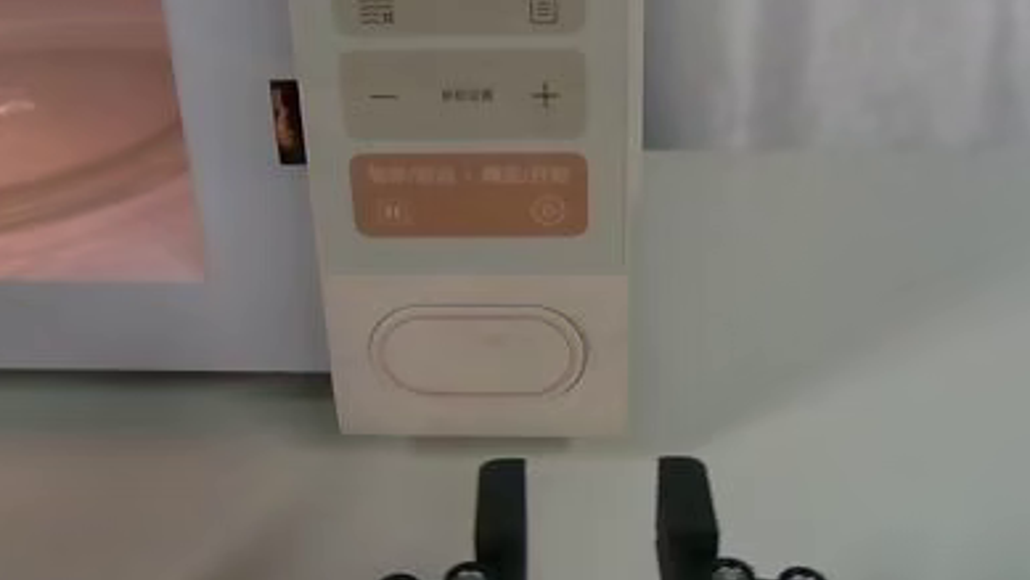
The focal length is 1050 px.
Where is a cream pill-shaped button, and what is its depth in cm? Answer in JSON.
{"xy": [485, 350], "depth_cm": 27.7}
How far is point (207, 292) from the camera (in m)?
0.30
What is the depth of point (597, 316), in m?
0.27
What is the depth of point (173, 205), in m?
0.35
